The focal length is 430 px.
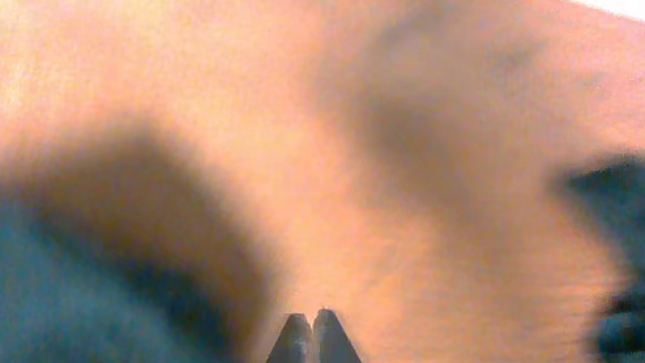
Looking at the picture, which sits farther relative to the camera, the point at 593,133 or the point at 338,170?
the point at 593,133

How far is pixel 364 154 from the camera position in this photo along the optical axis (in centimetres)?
28.7

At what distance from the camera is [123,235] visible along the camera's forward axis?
25.5 centimetres

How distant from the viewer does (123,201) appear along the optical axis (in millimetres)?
258

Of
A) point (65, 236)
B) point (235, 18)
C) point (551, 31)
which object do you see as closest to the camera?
point (65, 236)

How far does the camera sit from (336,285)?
27.2 centimetres

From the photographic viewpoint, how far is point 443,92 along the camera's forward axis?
0.303m

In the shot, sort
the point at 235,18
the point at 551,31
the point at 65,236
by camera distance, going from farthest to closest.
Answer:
the point at 551,31 → the point at 235,18 → the point at 65,236

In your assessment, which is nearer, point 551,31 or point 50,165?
point 50,165

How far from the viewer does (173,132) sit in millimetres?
268

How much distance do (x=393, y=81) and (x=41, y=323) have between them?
10.62 inches

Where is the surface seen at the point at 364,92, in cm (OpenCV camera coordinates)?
(2.9, -6.1, 29.3)

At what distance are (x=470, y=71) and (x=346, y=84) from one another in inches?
3.63

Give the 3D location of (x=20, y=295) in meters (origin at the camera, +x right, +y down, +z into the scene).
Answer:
(-0.178, 0.067, 0.240)

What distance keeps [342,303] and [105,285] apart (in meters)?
0.147

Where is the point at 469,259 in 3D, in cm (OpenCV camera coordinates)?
(9.9, 5.3, 28.9)

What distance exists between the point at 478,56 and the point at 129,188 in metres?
0.256

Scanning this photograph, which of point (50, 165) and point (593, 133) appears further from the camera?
point (593, 133)

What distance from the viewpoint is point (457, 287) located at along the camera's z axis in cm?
28.5

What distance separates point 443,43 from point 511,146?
88 millimetres

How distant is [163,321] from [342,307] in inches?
4.37

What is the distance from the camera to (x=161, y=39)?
275 mm

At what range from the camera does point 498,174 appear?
0.301 m
